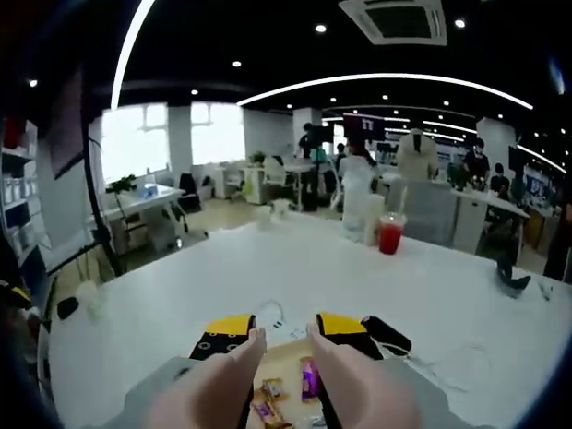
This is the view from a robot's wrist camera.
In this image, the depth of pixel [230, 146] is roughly 5.2 m.
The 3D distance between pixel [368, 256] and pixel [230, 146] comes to 5.4 m.
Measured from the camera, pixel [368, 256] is 0.6 m away.
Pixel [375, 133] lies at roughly 2.3 m from the camera.
